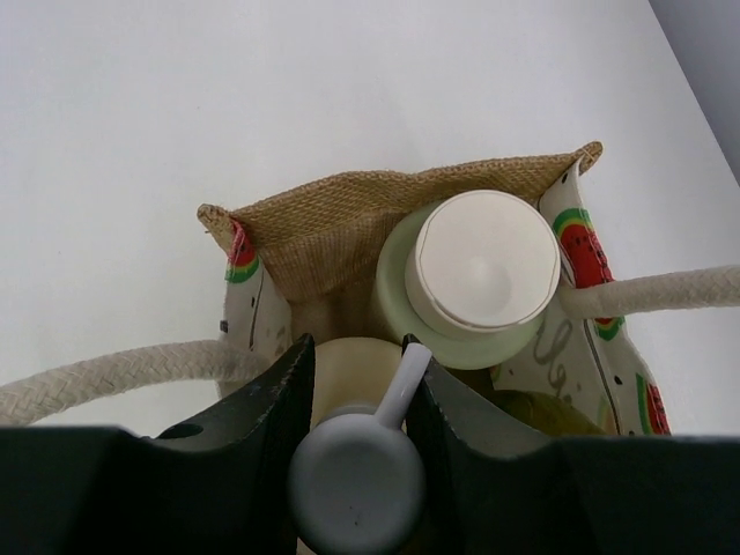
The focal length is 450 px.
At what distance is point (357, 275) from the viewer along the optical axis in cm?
26.2

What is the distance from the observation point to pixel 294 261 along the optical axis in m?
0.190

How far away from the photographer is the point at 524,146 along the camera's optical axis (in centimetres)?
33.3

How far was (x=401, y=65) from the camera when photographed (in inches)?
13.64

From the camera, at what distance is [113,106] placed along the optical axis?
1.084ft

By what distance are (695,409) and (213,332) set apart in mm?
315

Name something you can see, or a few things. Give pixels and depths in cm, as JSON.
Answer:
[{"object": "cream pump bottle", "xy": [353, 372], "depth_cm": 17.4}, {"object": "plain cream white-capped bottle", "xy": [485, 273], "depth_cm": 14.3}]

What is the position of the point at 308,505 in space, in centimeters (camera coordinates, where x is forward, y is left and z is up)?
(8.9, 1.2, -4.4)

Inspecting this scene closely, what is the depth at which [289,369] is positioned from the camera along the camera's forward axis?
0.366 ft

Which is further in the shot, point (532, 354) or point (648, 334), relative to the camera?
point (648, 334)

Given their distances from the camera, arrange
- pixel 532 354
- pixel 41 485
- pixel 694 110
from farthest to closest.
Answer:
1. pixel 694 110
2. pixel 532 354
3. pixel 41 485

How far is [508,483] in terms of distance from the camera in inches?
1.83

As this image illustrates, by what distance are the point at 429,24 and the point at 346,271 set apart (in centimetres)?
23.8

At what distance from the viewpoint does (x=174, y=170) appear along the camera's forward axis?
1.048 feet

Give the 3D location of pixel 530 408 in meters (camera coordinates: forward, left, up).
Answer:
(0.216, -0.077, -0.061)

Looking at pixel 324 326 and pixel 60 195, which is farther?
pixel 60 195

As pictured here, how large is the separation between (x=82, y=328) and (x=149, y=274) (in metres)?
0.054

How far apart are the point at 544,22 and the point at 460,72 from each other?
86 mm
